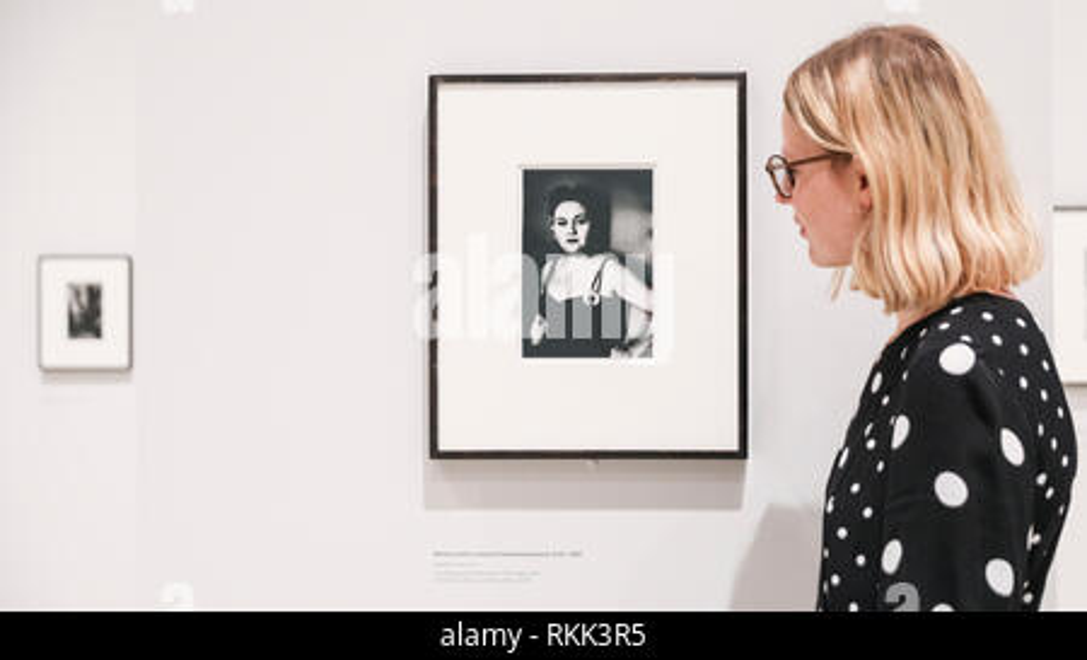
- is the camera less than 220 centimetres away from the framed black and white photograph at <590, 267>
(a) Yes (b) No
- a
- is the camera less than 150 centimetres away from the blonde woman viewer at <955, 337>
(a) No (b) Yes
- b
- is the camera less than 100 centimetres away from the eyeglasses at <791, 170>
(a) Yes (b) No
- b
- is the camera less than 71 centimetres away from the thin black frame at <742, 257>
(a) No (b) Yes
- a
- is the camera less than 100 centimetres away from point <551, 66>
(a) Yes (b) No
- b
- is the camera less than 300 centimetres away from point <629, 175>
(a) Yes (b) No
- a
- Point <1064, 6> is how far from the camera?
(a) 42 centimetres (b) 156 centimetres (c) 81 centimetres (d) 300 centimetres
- b
